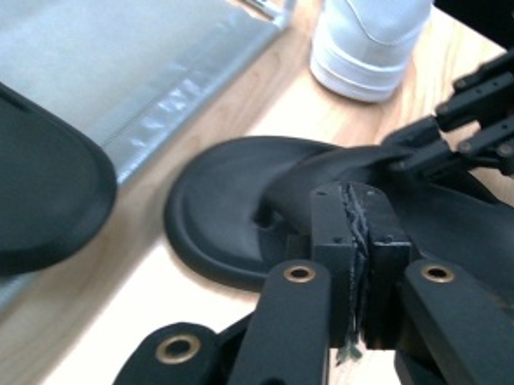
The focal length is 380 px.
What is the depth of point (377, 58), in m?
0.287
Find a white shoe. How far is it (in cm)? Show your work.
Location: (370, 30)
Edges: (318, 27), (410, 55)
Size in pixels = √((410 - 318)² + (55 - 27)²) = 96 px
True size ≈ 7.5 cm
Depth = focal length · true size / size in pixels = 380 · 7.5 / 96 = 29.7 cm
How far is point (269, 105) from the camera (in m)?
0.301
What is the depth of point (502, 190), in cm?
33.0
